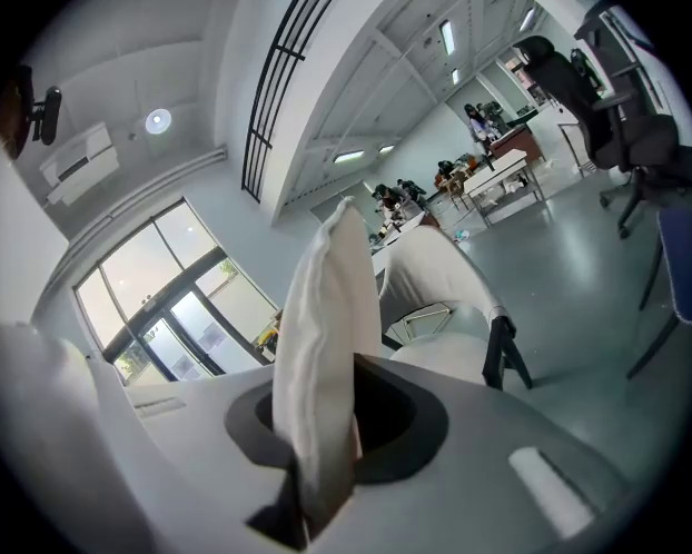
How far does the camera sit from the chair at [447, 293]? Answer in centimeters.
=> approx. 50.0 cm
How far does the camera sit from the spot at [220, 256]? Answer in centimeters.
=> approx. 316.5 cm
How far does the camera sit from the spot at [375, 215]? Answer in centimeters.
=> approx. 562.3 cm
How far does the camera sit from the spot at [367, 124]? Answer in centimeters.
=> approx. 304.7 cm
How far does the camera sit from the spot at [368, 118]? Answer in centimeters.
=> approx. 283.8 cm
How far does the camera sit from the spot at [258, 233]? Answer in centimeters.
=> approx. 349.3 cm
